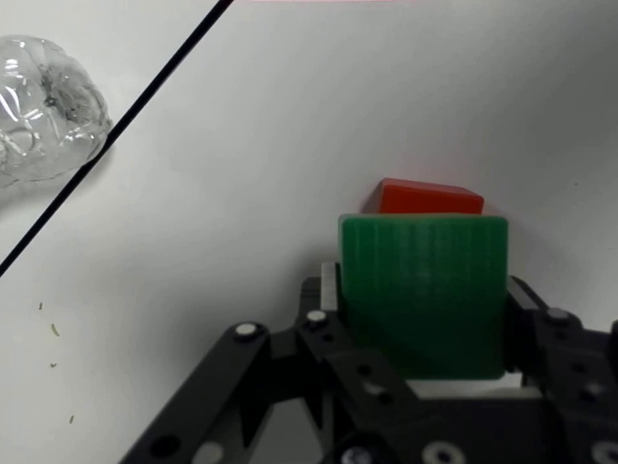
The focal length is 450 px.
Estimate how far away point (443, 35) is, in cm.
25.1
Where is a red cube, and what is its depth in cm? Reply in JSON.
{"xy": [431, 197], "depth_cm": 22.2}
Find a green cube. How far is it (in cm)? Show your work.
Pixel: (424, 314)
Edges: (341, 297), (507, 297)
Span in the image = 507 - 341 = 166 px
True span ≈ 5.1 cm
Distance from the camera = focal length * true span / span in the image = 450 * 5.1 / 166 = 13.8 cm
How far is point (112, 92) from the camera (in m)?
0.281
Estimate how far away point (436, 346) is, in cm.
14.0
